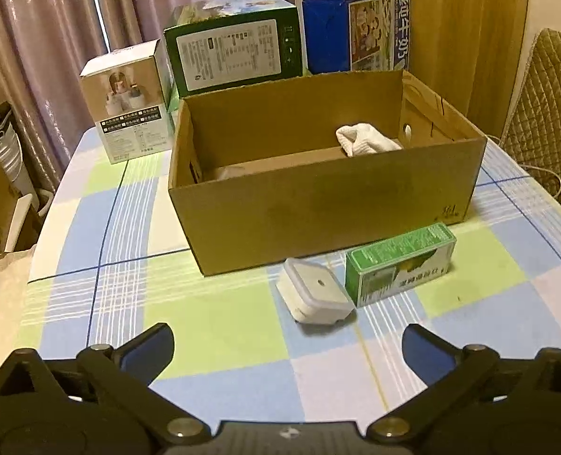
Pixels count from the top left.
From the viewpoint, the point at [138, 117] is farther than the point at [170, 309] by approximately 18cm.
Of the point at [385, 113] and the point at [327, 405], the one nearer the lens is the point at [327, 405].
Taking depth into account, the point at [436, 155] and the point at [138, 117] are 47cm apart.
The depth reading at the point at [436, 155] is 33cm.
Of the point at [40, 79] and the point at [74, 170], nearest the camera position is the point at [74, 170].
